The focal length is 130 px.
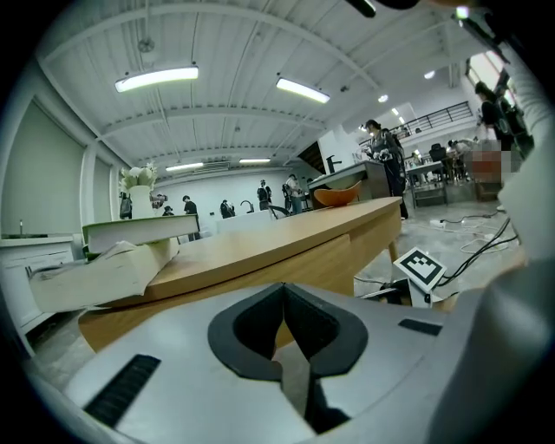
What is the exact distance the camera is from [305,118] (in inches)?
115.27

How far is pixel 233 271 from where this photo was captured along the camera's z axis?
0.396 ft

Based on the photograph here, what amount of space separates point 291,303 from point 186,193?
17.333 feet

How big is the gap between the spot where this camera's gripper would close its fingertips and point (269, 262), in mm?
36

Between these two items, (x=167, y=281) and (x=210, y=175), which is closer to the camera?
(x=167, y=281)

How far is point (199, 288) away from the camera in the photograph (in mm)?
104

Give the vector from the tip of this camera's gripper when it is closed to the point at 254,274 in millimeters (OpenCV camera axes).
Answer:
(-35, 3, 17)

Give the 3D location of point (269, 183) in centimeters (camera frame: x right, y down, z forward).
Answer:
(-49.8, -152.9, 535.5)

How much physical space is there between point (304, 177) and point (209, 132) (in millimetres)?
3914

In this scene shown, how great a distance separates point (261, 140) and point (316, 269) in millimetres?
4519

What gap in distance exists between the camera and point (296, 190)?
410.1 cm

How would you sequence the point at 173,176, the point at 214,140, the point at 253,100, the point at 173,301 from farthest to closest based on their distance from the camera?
the point at 173,176 → the point at 214,140 → the point at 253,100 → the point at 173,301

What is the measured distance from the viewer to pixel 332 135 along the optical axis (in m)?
3.638

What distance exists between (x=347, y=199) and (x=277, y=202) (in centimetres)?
485.9

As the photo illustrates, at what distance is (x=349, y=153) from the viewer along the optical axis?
3.124m

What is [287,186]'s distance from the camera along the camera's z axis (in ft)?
13.428

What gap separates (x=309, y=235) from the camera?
6.69 inches

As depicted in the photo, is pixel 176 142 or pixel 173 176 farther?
pixel 173 176

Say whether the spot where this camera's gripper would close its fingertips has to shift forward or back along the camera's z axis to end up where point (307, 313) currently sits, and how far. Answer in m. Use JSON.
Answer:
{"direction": "back", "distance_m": 0.034}

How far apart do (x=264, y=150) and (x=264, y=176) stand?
1.170m

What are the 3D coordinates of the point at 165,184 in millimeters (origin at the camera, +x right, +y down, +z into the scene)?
(-4064, -1249, 3624)

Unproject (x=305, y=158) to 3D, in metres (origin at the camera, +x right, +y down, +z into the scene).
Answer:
(1.017, -2.565, 5.104)

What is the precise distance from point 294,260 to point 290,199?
408.0cm

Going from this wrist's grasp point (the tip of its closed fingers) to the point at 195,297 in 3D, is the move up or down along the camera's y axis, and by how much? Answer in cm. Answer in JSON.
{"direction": "down", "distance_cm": 2.0}

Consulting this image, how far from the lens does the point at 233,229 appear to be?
1.638m

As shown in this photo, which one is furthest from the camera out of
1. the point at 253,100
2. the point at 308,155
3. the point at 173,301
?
the point at 308,155
